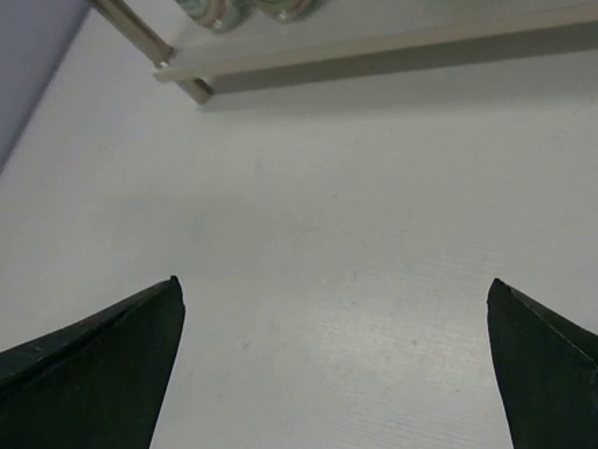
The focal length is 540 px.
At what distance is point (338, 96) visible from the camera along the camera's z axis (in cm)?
51.2

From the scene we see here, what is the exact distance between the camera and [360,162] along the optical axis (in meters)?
0.461

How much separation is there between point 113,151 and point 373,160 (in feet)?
1.225

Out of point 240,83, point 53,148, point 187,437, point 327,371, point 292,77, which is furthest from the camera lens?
point 53,148

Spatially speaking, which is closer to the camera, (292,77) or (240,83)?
(292,77)

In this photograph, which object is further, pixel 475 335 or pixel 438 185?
pixel 438 185

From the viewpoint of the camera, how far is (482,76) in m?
0.432

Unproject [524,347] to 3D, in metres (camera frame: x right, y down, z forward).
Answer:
(0.049, 0.027, 0.112)

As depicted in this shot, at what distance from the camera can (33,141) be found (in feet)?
2.675

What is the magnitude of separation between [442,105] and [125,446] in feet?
1.280

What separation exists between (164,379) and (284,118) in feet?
1.396

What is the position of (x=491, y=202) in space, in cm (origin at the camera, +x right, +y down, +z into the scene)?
(14.1, -1.6, 37.8)

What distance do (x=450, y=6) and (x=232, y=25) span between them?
232 mm

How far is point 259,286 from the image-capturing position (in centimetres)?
46.1

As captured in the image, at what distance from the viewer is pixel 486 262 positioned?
0.361 metres

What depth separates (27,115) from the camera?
2.829 feet

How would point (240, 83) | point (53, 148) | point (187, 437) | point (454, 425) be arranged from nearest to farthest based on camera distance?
point (454, 425), point (187, 437), point (240, 83), point (53, 148)

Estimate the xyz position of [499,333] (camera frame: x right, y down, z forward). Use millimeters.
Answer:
(51, 28, 131)

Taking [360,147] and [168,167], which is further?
[168,167]

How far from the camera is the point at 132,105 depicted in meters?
0.710

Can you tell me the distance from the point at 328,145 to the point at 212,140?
15.5 cm

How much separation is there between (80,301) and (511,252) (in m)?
0.444

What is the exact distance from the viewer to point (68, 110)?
2.622 ft
